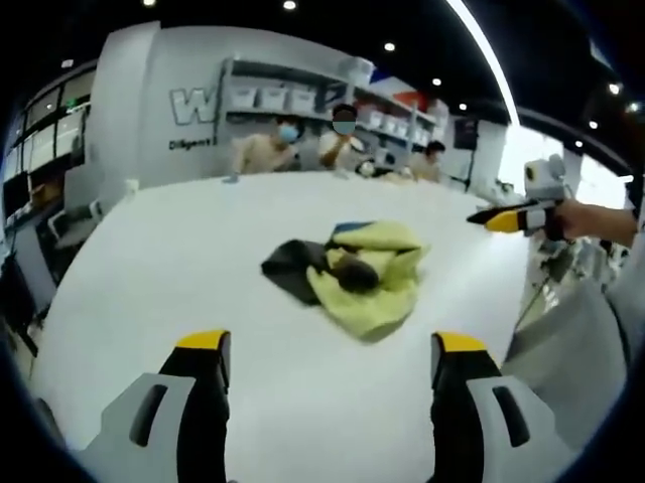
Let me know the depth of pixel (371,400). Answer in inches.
About 7.2 in
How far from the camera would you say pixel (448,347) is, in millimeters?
About 80 mm
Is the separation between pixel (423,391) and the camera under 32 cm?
Yes
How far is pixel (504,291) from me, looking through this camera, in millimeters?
About 467 mm
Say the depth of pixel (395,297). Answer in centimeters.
About 35.6 cm
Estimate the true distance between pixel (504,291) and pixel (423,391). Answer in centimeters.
About 49.4 cm
